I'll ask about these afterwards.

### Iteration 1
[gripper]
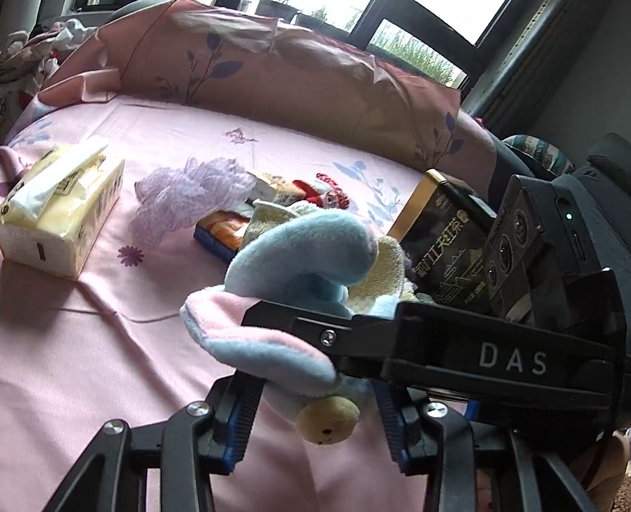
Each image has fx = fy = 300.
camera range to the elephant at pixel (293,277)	11.7 centimeters
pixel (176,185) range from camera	21.4 centimeters
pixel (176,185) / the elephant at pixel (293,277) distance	15.6 centimeters

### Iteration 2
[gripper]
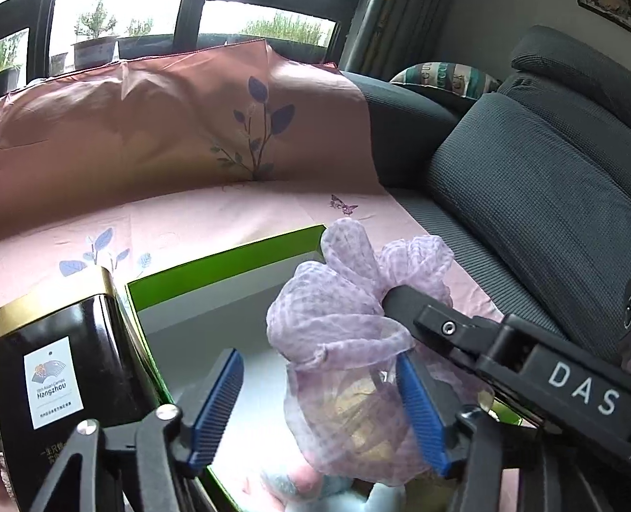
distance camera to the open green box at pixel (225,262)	24.7 centimeters

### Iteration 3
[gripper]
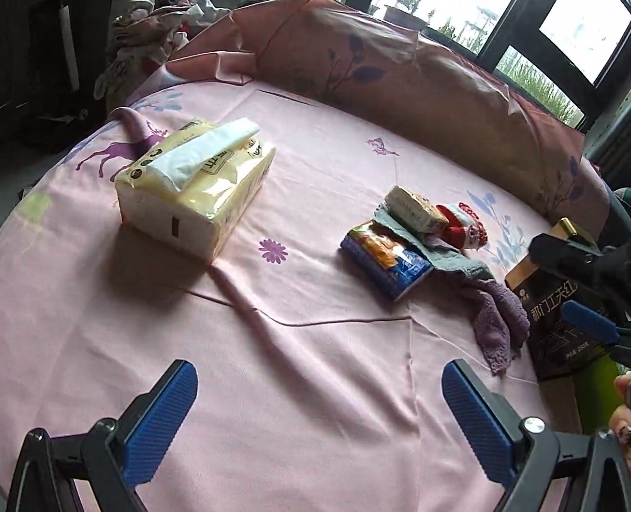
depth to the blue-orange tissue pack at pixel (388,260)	24.4 centimeters
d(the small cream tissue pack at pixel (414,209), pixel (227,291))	19.1 centimeters
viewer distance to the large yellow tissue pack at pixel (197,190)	18.7 centimeters
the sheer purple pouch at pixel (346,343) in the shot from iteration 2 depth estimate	10.1 centimeters

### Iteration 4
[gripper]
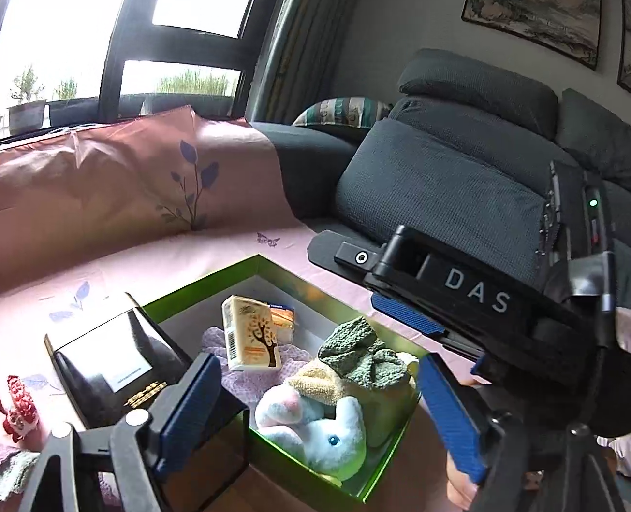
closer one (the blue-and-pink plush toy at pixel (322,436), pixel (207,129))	The blue-and-pink plush toy at pixel (322,436)
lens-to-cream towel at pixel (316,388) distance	23.6 centimeters
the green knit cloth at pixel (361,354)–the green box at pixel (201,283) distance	20.2 centimeters
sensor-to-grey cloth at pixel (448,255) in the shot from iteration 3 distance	28.8 centimeters

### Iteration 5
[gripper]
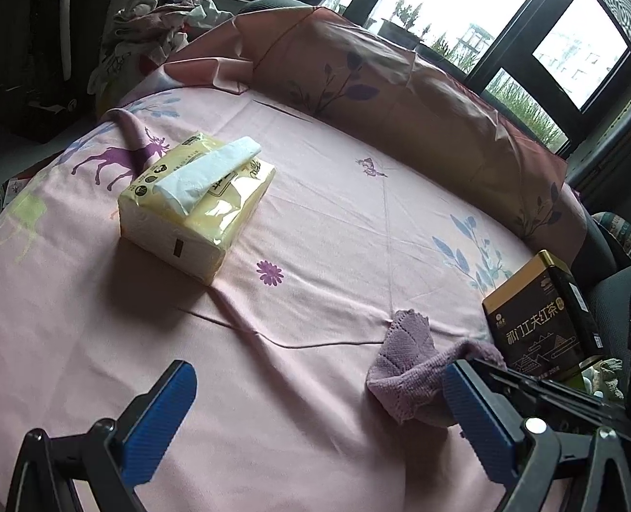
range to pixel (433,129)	53.8 centimeters
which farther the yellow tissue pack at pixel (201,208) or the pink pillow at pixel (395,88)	The pink pillow
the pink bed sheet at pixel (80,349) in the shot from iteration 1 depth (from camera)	14.9 centimeters
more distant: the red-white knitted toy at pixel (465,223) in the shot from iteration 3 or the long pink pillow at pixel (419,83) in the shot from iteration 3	The long pink pillow
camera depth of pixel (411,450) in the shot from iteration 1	6.3 centimeters
